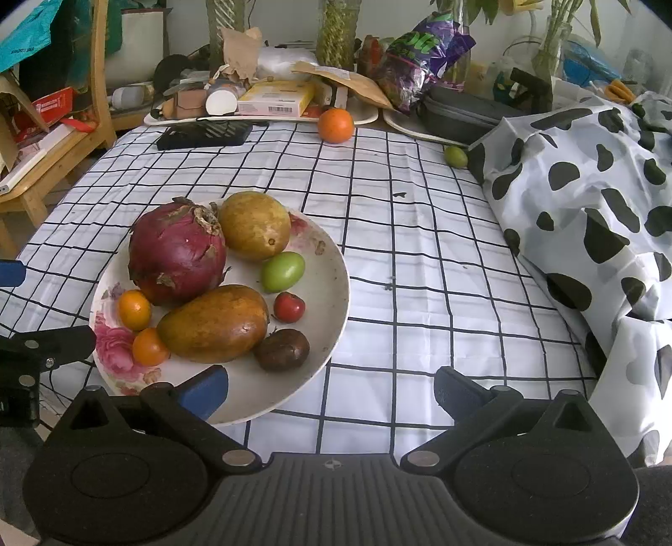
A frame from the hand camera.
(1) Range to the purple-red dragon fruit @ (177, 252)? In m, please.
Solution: 0.185m
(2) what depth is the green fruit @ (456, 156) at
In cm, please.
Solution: 38.6cm
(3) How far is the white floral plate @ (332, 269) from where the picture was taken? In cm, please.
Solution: 23.6cm
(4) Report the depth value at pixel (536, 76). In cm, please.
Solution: 41.4cm
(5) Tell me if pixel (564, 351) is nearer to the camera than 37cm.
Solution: yes
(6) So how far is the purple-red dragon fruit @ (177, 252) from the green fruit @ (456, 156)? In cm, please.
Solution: 37.7cm
